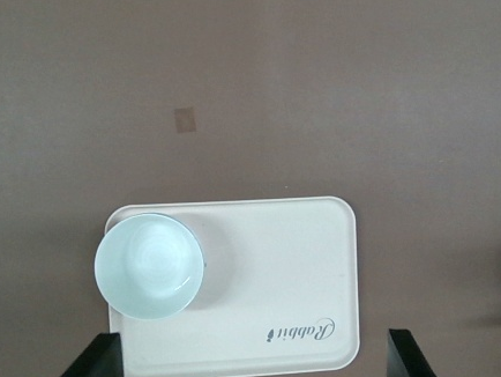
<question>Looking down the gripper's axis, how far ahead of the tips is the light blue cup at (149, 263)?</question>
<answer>Approximately 0.364m.</answer>
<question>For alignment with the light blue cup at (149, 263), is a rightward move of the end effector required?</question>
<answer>Nope</answer>
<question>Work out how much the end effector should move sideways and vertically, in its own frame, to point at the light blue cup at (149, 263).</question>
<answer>0.153m to the left / 0.081m down.</answer>
